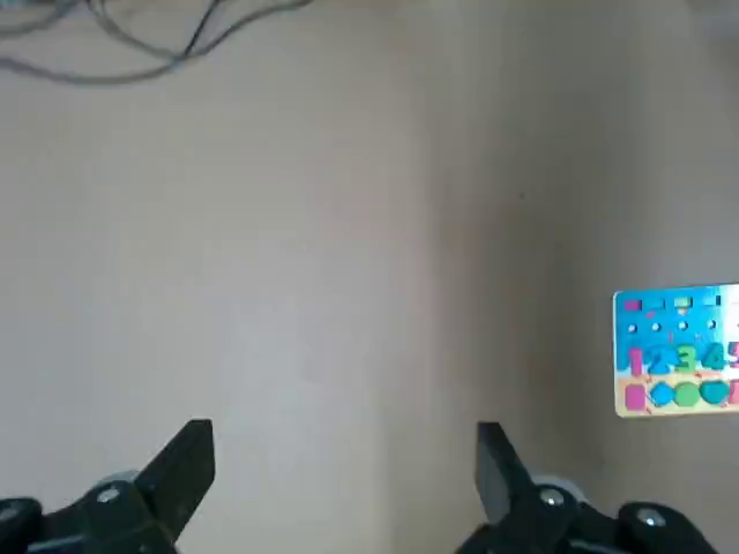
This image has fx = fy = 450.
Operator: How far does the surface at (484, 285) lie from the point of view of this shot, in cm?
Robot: about 61.5 cm
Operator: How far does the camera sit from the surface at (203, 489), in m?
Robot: about 0.131 m
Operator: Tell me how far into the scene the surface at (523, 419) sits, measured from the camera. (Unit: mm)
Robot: about 628 mm
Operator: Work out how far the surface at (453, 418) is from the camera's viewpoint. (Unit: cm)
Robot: about 62.9 cm
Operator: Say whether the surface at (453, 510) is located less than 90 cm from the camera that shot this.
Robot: yes
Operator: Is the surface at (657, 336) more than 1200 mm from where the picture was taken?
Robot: no
